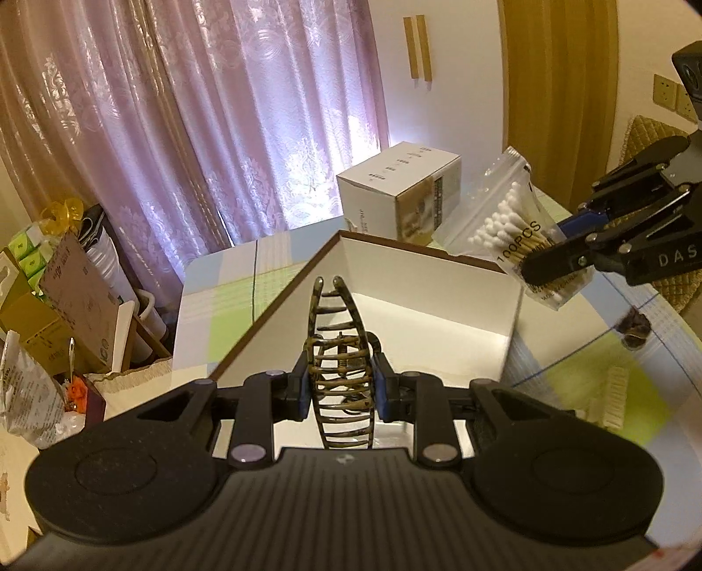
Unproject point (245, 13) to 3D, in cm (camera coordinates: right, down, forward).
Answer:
(-38.1, -101.1, 89.7)

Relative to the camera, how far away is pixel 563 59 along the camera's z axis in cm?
52.6

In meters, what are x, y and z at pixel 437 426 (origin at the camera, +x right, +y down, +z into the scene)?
(0.022, 0.035, 0.070)

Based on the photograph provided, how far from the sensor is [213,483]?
49 mm

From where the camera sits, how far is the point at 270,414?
0.250 feet

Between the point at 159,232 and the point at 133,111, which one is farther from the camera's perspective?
the point at 159,232

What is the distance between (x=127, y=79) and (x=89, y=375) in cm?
109.6

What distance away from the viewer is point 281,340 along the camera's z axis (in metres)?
0.375

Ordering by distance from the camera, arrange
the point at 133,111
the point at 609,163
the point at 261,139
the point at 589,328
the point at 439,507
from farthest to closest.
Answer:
the point at 261,139
the point at 133,111
the point at 609,163
the point at 589,328
the point at 439,507

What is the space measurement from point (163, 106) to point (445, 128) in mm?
1045

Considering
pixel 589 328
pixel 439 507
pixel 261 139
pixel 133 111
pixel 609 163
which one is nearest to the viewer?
pixel 439 507

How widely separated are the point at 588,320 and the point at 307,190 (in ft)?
4.376

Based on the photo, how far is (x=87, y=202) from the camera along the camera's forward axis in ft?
3.750

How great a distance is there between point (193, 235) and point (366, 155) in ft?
2.896

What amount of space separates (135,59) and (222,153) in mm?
578

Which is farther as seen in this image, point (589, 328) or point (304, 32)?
point (304, 32)

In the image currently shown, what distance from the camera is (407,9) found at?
75.6 centimetres

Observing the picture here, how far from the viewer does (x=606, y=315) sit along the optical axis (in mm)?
378

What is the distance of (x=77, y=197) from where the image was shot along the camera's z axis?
1.100 meters

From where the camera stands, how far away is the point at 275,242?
643 millimetres

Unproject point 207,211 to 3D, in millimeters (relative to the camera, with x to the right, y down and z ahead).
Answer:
(-613, -302, 1348)

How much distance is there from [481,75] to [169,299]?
5.583 feet

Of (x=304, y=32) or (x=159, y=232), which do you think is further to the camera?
(x=159, y=232)
